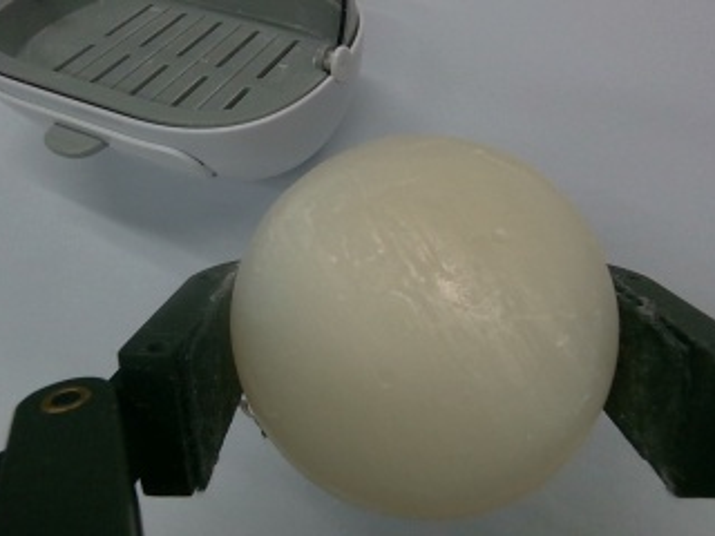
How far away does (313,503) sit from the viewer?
143 mm

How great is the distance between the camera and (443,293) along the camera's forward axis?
0.063m

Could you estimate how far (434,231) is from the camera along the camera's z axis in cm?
6.5

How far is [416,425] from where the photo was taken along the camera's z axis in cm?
6.1

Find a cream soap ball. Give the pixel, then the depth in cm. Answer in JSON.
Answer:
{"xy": [423, 324], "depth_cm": 6.2}

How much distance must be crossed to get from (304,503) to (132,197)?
0.436 feet

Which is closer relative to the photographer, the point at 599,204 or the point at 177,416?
the point at 177,416

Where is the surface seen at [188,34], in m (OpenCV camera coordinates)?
(-0.060, -0.084, 0.175)

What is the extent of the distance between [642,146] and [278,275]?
15.3 centimetres

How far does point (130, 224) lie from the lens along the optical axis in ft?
0.626

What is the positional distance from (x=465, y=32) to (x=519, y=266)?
0.543 feet

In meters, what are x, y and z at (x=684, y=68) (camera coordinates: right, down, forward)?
(0.121, -0.074, 0.173)

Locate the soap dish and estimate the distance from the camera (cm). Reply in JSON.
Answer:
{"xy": [170, 85], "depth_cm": 15.7}

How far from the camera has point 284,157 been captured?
0.526 feet

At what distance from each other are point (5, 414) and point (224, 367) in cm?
13.8

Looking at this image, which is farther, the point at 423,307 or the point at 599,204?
the point at 599,204

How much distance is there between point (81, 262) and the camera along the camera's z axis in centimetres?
18.9

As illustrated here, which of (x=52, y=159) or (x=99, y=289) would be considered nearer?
(x=99, y=289)

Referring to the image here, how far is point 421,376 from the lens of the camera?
61 millimetres
